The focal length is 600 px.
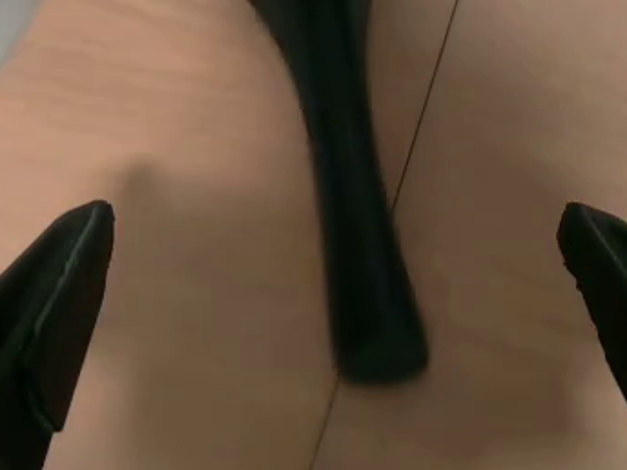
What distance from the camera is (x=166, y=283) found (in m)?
0.142

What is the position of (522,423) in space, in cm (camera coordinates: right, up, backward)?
(4.7, -4.2, -13.5)

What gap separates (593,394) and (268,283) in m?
0.079

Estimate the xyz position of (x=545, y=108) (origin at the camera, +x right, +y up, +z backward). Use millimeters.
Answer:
(62, 34, -162)

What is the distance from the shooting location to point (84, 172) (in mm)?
150

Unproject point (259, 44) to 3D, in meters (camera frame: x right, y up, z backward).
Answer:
(-0.015, 0.053, -0.164)

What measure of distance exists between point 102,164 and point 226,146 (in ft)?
0.105

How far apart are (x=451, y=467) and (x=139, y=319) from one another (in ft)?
0.257

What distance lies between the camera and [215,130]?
0.155m

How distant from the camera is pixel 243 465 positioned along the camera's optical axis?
131 millimetres

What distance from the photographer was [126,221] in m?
0.147

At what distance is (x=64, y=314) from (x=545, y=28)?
0.150m

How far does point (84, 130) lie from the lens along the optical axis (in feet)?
0.502

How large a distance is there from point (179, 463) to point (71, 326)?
0.165 feet

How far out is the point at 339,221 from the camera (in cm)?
13.6

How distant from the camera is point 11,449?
7.6 cm

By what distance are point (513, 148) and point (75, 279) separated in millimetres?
113

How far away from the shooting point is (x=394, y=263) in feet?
0.448
